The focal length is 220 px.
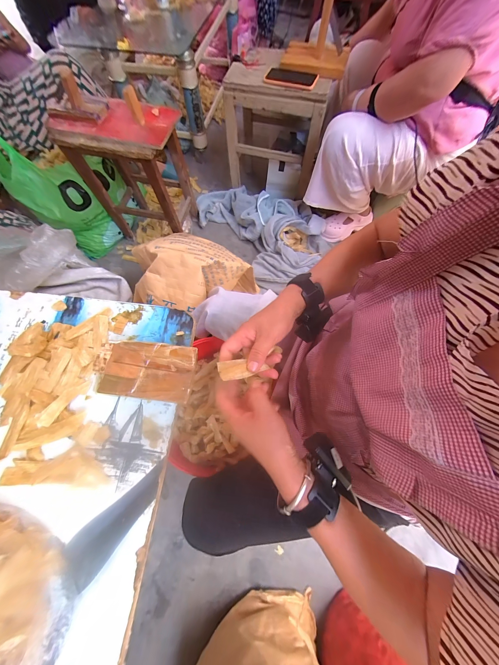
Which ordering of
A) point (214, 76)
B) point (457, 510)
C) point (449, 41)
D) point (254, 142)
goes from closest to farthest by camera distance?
point (457, 510) → point (449, 41) → point (254, 142) → point (214, 76)

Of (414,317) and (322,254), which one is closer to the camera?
(414,317)

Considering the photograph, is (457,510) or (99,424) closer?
(457,510)

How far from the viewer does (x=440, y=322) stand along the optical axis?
0.201m

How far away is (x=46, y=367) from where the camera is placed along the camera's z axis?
0.347 metres

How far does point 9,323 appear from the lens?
1.321 feet

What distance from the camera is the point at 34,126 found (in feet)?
2.951

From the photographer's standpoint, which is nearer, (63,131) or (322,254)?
(63,131)

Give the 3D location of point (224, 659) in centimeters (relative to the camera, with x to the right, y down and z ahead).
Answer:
(-5.7, 73.0, 49.4)

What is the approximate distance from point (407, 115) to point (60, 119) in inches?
40.81

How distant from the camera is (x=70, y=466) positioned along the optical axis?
1.042 ft

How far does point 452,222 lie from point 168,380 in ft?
1.211

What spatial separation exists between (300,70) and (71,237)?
901 millimetres

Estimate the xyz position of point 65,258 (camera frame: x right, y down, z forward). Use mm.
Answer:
(-591, -237, 711)

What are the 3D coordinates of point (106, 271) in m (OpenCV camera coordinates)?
(-0.494, -0.210, 0.765)

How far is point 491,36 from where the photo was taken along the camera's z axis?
0.484 m

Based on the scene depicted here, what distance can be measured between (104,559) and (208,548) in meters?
0.157

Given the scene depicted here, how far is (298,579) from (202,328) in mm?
827

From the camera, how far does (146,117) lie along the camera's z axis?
679 millimetres

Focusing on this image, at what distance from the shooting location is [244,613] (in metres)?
0.589

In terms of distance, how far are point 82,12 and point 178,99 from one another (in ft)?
1.750

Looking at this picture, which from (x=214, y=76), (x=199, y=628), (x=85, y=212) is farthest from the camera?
(x=214, y=76)

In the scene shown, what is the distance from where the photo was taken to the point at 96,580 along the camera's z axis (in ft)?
0.911
